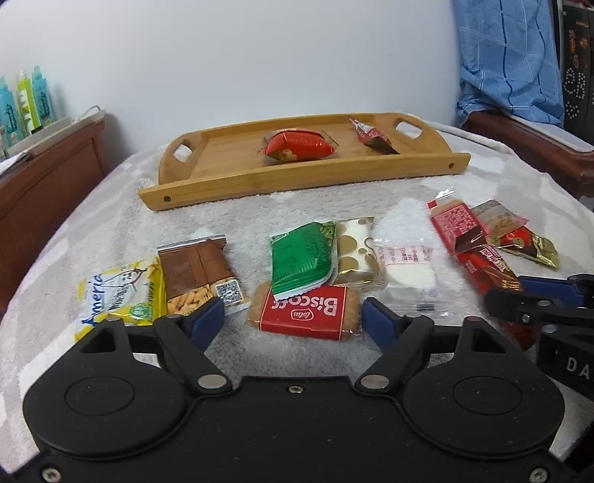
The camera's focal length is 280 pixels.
In this picture, how far from the camera is pixel (x=213, y=66)?
21.7 inches

Say the depth of the green packet at (x=303, y=256).
6.6 inches

I want to know how far the green packet at (x=303, y=256) is from pixel (x=212, y=36).
24.2 inches

At what distance from the camera does pixel (x=149, y=256) appear?
8.5 inches

How far does the camera sit from pixel (x=310, y=29)?
20.7 inches

Distance of pixel (x=358, y=16) from the lens?
20.1 inches

How far into the scene is pixel (x=103, y=57), counting from the camera?
18.3 inches

